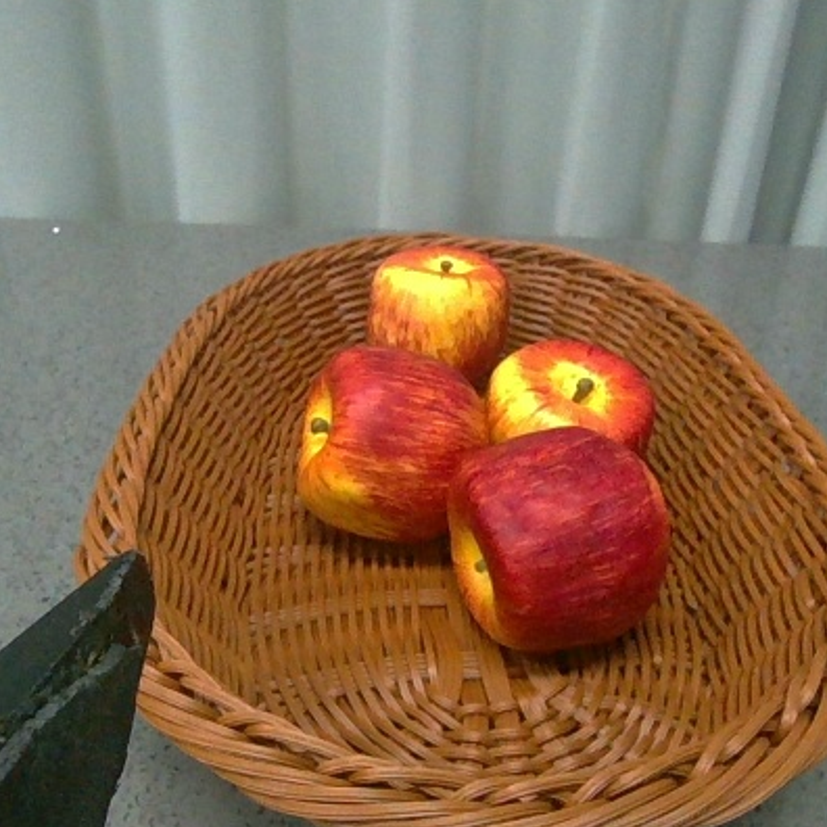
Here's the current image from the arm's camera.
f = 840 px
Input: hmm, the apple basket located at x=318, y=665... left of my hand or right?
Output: Left.
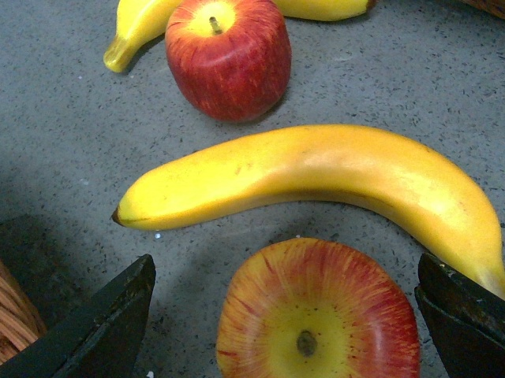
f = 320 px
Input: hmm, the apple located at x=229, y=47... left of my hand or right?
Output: Left.
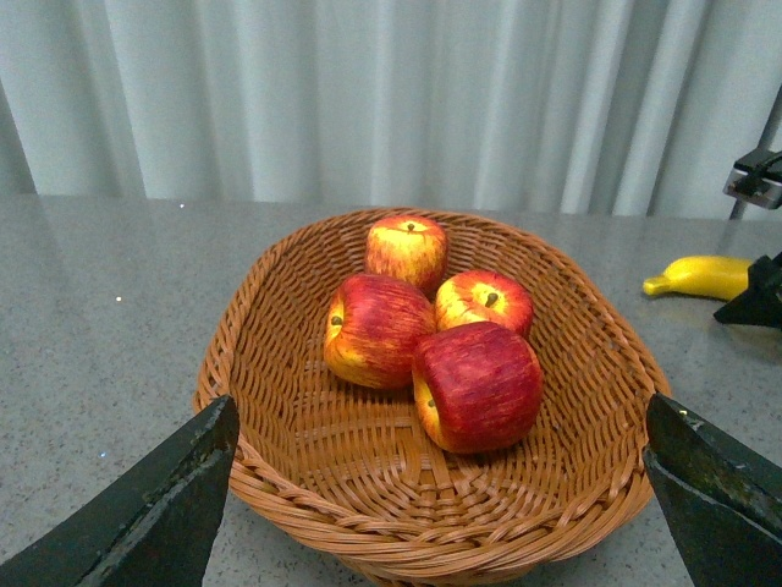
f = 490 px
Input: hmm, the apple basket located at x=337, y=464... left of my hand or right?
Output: Left.
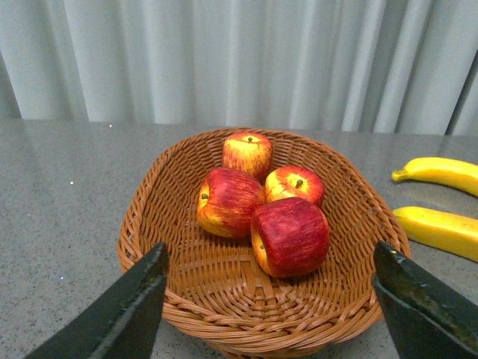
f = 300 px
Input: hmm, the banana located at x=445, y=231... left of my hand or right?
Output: Right.
